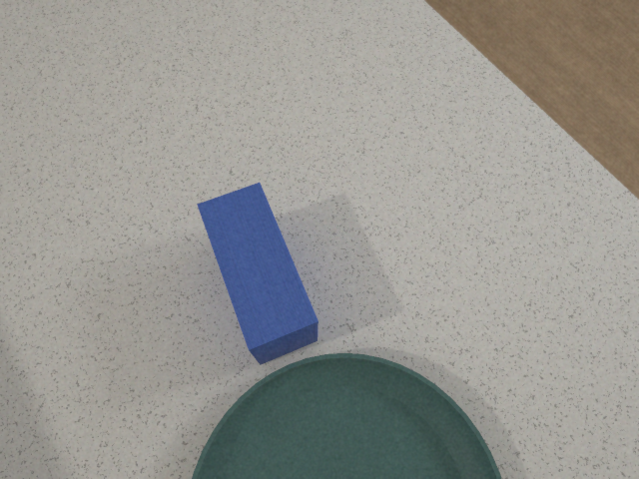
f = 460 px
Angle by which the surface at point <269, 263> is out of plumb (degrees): 90
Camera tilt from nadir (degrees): 23
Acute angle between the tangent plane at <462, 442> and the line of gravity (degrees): 52
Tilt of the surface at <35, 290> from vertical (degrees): 90
